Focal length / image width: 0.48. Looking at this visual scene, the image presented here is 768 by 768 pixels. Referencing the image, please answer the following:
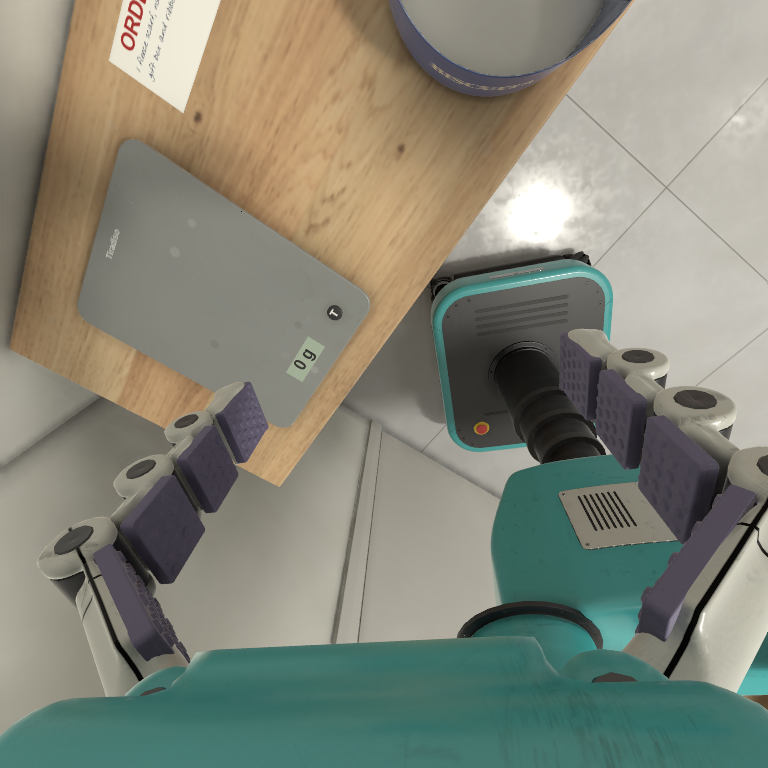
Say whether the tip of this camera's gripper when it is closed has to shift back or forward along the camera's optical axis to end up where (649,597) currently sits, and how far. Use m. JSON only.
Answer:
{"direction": "back", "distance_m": 0.095}

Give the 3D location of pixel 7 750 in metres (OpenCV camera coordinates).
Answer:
(-0.039, 0.038, 0.040)

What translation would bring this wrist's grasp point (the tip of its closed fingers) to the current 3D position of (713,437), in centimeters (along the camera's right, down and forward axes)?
(6.1, 1.1, -7.0)

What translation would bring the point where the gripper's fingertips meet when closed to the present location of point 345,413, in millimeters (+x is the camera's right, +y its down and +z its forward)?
(-152, 111, 1307)

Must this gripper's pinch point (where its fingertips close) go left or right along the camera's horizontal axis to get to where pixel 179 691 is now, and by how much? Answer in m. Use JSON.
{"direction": "left", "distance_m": 0.030}

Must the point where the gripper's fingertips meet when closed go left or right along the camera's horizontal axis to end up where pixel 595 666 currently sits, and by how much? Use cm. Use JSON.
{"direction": "right", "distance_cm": 1.9}

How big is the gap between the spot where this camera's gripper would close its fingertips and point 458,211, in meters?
0.332

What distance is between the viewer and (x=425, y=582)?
1.065 metres

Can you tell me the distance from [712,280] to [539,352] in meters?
0.645

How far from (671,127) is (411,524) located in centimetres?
131.3

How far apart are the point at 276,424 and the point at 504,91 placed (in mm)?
449

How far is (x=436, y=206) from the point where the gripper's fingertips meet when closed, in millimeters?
330

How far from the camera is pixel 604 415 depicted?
0.109 m

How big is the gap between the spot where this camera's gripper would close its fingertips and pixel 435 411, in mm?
1343

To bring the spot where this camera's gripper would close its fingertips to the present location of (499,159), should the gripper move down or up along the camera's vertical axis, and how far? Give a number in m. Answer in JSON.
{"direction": "up", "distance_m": 0.227}

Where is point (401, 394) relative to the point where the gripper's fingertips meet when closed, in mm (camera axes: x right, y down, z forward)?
(59, 40, 1299)

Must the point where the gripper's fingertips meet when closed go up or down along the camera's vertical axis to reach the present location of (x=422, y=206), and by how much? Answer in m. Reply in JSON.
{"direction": "up", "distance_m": 0.190}

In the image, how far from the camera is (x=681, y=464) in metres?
0.077

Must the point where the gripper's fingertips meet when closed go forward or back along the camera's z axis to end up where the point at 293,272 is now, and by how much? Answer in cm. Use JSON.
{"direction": "forward", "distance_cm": 28.4}

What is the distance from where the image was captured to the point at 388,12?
34.3cm
